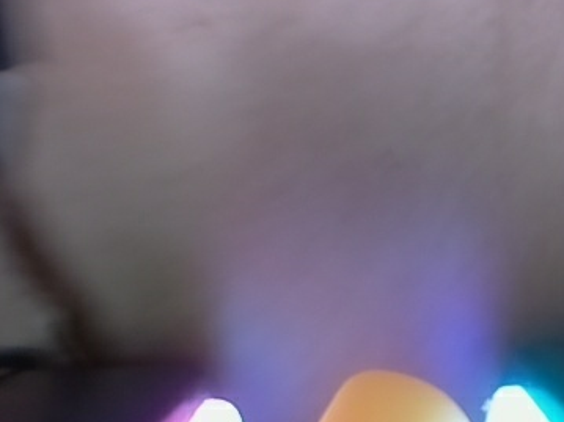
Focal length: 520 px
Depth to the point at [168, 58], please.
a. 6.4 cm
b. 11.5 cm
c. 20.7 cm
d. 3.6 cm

a

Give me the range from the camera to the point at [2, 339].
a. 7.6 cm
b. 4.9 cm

a

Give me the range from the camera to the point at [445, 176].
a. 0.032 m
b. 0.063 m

b

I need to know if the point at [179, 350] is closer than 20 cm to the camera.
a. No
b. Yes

b

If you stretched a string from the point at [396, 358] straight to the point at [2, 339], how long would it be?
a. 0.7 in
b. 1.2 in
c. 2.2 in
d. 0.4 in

c

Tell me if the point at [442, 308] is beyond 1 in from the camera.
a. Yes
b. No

a

